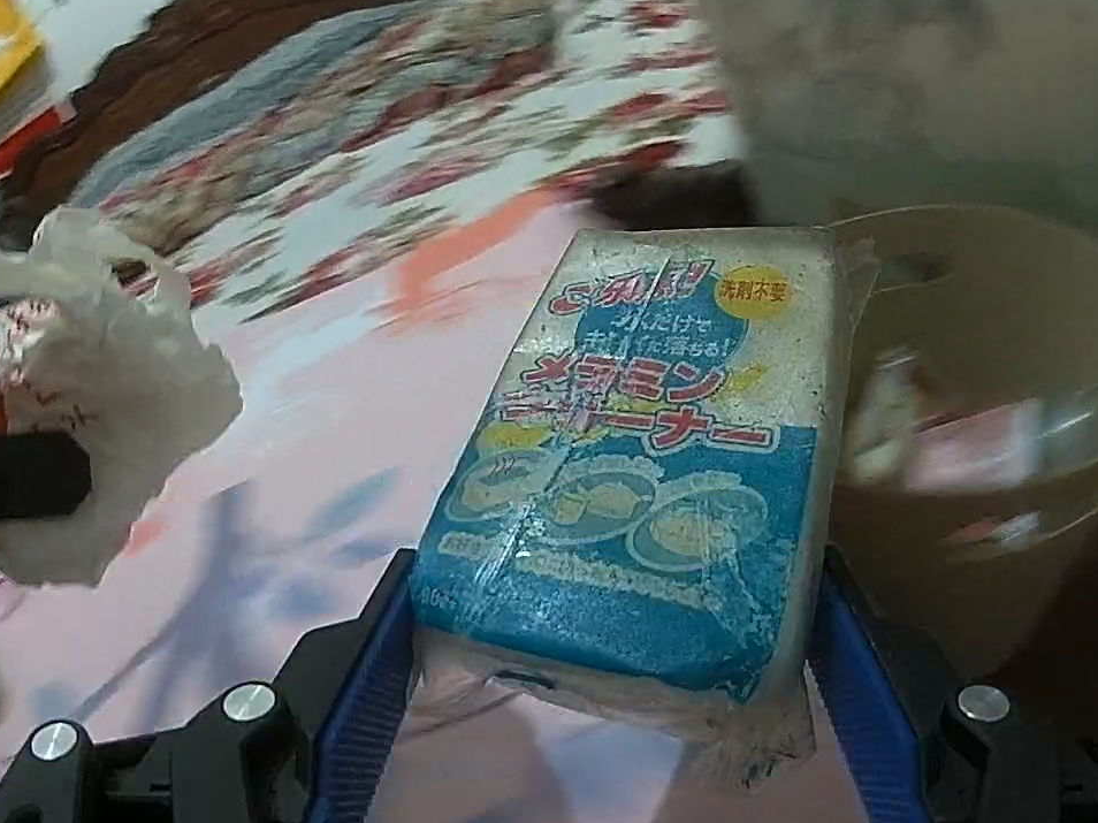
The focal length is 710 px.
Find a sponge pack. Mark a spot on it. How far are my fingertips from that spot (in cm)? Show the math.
Where the fingertips would meet: pixel (619, 592), depth ≈ 12.9 cm
Sponge pack: pixel (639, 486), depth ≈ 11.0 cm
Ahead = object depth - fingertip depth = 11.0 - 12.9 = -1.9 cm
Right of the fingertips ≈ 0.3 cm
Down from the fingertips ≈ -2.3 cm
Total distance = √(ahead² + right² + down²) = √((-1.9)² + 0.3² + (-2.3)²) = 3.0 cm
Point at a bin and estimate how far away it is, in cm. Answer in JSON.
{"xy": [1093, 348], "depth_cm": 29.6}
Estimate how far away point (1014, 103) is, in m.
0.324
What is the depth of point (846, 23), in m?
0.389
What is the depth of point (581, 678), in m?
0.093
